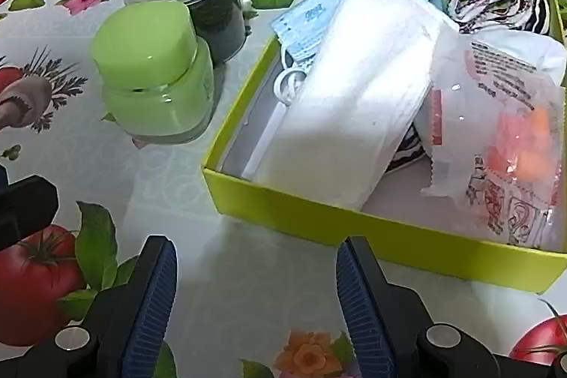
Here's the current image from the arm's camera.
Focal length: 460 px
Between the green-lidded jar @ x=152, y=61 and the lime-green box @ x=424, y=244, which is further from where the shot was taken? The more distant is the green-lidded jar.
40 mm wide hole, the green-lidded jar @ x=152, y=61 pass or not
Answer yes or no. No
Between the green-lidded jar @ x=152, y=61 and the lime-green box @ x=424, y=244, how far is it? It comes to 13.7 cm.
